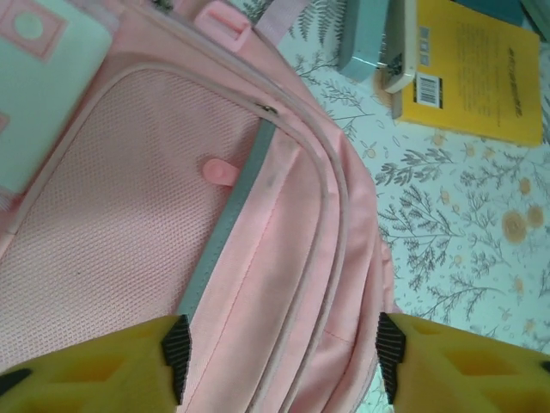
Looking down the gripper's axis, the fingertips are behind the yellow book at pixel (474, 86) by 0.32 meters.
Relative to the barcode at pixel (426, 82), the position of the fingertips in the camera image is lower.
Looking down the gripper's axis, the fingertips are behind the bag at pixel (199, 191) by 0.11 meters.
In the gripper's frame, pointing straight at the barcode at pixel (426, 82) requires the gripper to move up.
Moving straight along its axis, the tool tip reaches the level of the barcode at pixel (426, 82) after 0.30 meters.
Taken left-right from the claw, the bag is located 0.05 meters left.
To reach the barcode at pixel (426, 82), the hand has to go right.
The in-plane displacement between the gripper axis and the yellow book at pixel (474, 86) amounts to 0.22 meters right and 0.03 meters up.
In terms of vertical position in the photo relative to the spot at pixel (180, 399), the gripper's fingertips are further up.
